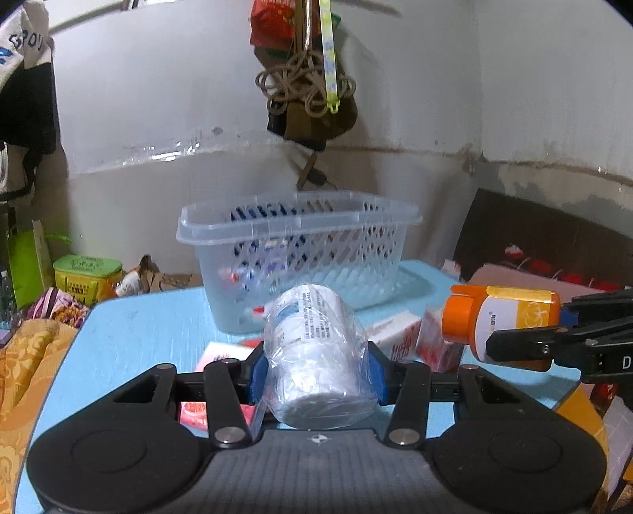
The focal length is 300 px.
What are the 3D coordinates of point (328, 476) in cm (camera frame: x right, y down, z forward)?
(0.2, 3.8, 4.8)

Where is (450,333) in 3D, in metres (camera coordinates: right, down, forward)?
(0.087, 0.035, 0.174)

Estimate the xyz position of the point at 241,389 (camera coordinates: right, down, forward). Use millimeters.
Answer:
(-27, 40, 100)

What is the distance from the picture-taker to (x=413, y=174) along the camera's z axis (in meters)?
1.166

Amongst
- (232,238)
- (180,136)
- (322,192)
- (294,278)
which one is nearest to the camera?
(232,238)

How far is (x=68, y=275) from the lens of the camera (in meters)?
0.762

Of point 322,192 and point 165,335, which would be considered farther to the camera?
point 322,192

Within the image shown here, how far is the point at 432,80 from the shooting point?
39.93 inches

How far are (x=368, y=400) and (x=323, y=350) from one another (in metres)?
0.029

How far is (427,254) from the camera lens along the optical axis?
1.333 metres

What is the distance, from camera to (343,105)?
30.54 inches

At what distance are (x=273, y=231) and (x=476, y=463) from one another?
24.6cm

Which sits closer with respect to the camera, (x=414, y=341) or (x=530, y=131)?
(x=414, y=341)

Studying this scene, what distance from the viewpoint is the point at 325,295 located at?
15.7 cm

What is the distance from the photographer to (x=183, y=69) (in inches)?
30.49

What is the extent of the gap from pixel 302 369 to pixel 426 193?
4.194 ft

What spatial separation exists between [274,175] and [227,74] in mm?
435

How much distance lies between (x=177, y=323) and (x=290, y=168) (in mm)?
840

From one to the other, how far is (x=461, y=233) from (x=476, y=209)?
0.457ft

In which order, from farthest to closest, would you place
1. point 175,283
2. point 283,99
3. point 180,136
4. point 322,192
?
1. point 175,283
2. point 180,136
3. point 283,99
4. point 322,192

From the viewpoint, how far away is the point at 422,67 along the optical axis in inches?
38.56

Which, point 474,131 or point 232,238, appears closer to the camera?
point 232,238

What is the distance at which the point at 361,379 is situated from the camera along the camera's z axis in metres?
0.120
